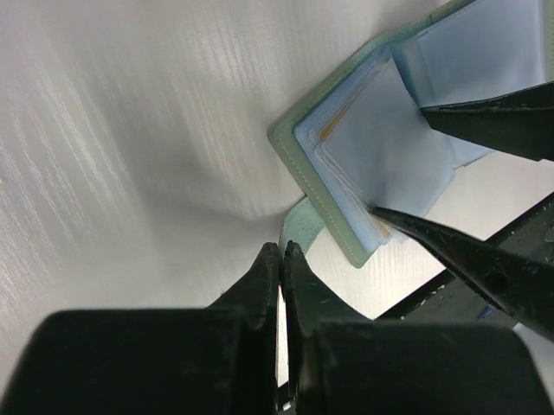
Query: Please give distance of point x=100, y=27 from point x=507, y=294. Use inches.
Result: My estimate is 6.3 in.
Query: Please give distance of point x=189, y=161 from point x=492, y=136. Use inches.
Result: My estimate is 5.7 in.
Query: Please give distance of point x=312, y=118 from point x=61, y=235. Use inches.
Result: My estimate is 4.4 in.
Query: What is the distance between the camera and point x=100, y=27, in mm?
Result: Roughly 111 mm.
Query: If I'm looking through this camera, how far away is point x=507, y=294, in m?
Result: I'd say 0.109 m.
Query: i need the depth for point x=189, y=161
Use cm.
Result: Its depth is about 13.7 cm.
